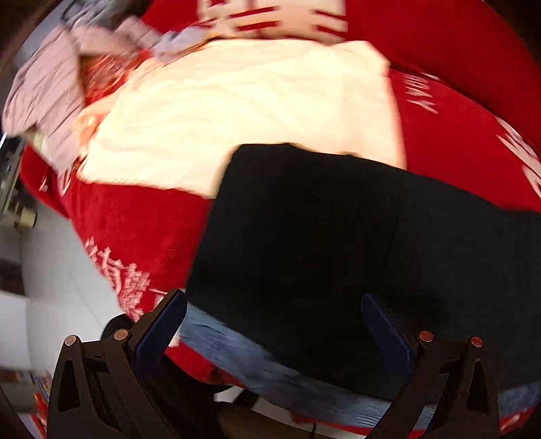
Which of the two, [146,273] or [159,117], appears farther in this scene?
[159,117]

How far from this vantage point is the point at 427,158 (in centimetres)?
15.7

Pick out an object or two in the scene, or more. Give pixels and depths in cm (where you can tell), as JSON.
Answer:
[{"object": "pinkish garment", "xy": [51, 91]}, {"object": "white cloth", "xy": [254, 111], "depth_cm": 22.2}, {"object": "pants", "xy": [338, 243]}]

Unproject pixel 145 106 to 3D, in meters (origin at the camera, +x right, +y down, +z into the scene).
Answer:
(-0.218, -0.211, 0.263)

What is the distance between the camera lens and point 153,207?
0.649ft

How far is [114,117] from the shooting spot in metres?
0.27

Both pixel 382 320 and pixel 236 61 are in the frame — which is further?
pixel 236 61

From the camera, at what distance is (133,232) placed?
19.6 centimetres

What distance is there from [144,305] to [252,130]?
215 mm

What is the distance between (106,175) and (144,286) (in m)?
0.20

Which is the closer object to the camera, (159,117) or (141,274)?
(141,274)

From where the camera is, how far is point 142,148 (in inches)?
9.24

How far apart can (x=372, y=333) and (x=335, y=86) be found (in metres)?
0.28

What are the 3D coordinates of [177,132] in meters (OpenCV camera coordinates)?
(-0.125, -0.127, 0.232)

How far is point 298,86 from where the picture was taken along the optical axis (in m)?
0.23

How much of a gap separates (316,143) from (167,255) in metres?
0.18

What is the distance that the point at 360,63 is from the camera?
8.88 inches

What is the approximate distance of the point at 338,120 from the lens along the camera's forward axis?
0.20 metres
